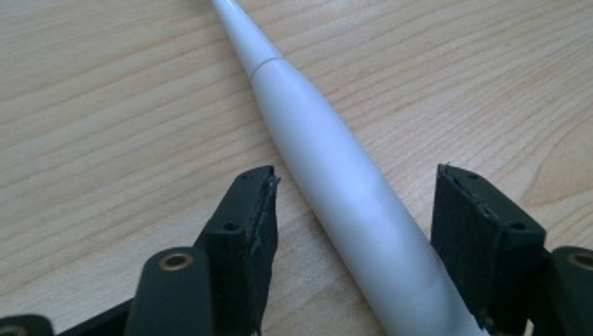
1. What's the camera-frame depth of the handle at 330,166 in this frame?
11.1cm
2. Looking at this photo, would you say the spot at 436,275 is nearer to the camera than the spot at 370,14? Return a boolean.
True
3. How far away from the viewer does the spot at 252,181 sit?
9.0cm
